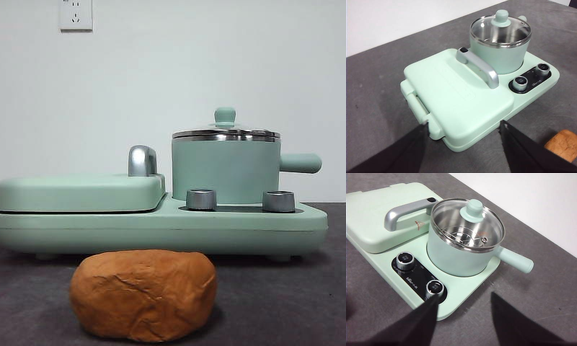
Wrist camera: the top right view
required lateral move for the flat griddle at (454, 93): Left.
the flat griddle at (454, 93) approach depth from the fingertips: 22 centimetres.
